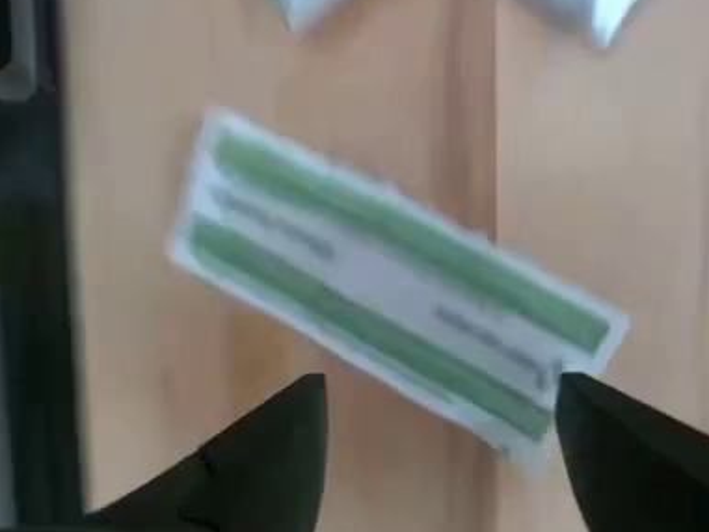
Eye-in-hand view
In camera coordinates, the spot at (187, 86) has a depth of 0.128 m.
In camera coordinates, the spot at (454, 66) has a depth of 0.113 m.
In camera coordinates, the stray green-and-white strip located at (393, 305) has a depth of 0.118 m.
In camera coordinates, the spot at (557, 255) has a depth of 0.109 m.
